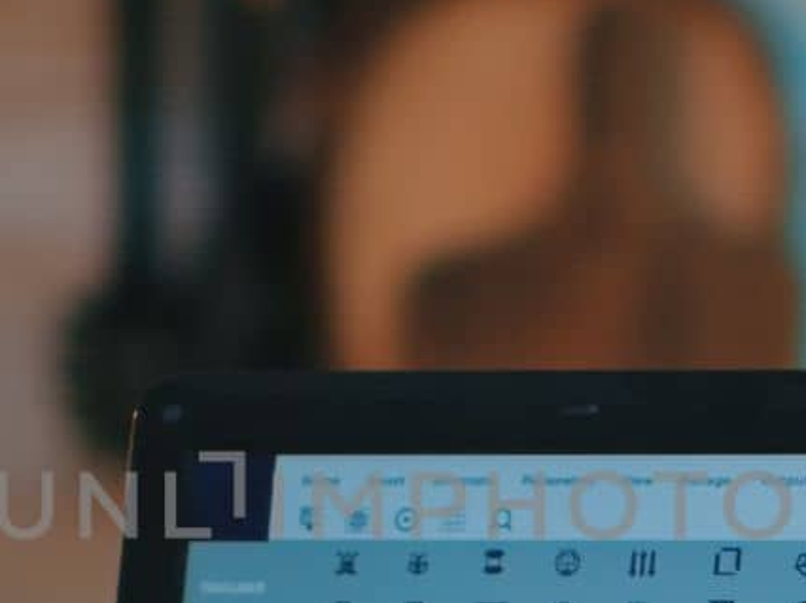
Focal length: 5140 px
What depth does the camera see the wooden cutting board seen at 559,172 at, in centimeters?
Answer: 255.9 centimeters
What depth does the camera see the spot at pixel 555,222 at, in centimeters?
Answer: 256.4 centimeters
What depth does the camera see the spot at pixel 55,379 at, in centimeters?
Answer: 269.1 centimeters
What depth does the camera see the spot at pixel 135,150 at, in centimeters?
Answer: 258.4 centimeters
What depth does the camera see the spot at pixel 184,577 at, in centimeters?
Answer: 134.0 centimeters
